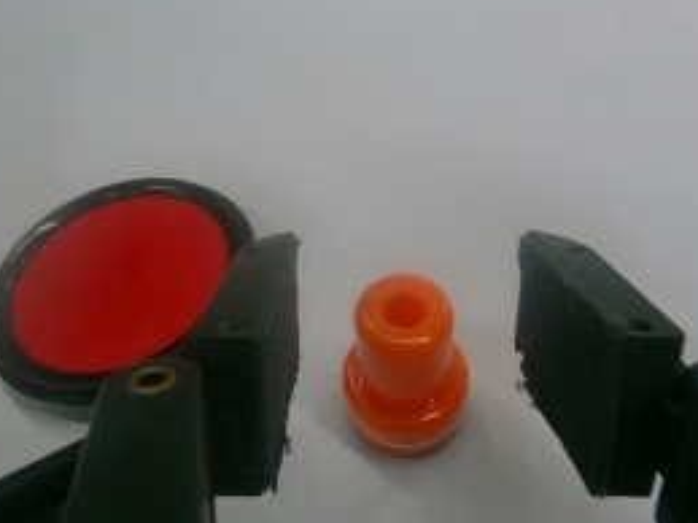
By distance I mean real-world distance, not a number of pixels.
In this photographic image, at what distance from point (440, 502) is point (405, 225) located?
0.247 feet

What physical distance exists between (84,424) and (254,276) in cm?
7.5

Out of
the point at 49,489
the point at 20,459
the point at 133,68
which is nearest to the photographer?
the point at 49,489

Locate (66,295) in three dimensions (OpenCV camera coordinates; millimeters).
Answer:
(-70, 8, 147)

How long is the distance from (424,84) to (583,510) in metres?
0.145

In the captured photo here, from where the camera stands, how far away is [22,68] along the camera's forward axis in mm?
239

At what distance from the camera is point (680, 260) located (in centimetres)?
14.8

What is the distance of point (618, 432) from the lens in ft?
0.235

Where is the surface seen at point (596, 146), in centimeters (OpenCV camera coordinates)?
(7.6, -3.5, 17.7)

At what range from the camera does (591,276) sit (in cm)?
8.2

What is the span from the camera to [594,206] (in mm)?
162

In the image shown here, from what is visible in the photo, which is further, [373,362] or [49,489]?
[373,362]

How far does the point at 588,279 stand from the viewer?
8.2 cm

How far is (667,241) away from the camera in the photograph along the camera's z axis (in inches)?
5.98

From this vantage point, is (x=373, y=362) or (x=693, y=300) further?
(x=693, y=300)

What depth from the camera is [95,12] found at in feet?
0.864

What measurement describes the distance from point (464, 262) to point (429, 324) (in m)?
0.054
